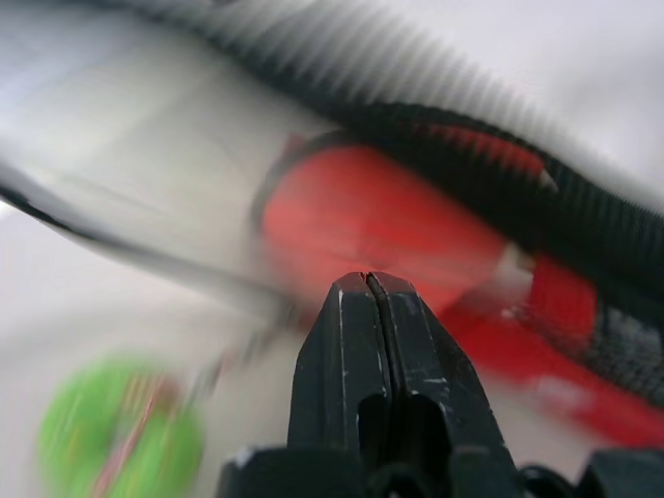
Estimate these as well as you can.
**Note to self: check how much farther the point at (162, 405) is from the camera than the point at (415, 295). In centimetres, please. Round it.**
Estimated 11 cm.

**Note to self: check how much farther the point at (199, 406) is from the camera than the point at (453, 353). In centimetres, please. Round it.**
Estimated 12 cm.

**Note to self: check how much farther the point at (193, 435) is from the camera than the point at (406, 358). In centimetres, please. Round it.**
Estimated 11 cm.

